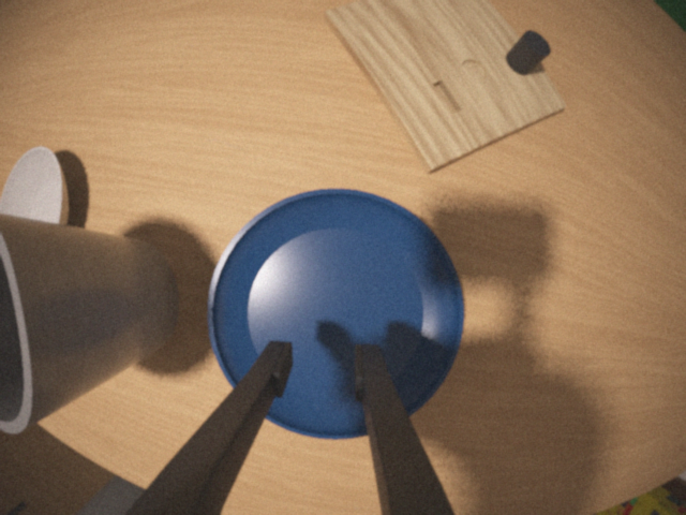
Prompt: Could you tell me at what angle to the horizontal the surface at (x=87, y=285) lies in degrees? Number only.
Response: 88

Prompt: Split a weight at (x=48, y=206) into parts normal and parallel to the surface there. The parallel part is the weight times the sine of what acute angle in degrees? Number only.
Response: 0

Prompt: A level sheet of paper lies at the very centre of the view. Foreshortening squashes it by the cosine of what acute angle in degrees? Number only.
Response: 2

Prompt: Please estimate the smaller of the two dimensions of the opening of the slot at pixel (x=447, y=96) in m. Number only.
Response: 0.008

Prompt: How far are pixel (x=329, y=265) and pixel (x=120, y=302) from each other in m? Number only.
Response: 0.114

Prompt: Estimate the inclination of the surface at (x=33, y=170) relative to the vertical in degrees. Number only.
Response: 40

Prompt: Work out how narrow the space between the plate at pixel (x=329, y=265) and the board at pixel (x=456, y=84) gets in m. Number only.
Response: 0.032

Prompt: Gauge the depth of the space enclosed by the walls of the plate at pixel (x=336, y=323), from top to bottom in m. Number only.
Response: 0.014

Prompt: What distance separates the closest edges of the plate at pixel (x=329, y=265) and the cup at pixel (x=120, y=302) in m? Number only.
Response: 0.028

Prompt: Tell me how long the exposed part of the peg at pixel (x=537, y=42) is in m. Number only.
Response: 0.029

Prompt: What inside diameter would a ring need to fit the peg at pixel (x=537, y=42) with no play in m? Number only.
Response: 0.023

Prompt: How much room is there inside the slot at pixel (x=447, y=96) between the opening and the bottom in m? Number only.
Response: 0.007

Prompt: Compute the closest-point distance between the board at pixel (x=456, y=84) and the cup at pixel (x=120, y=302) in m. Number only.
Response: 0.170

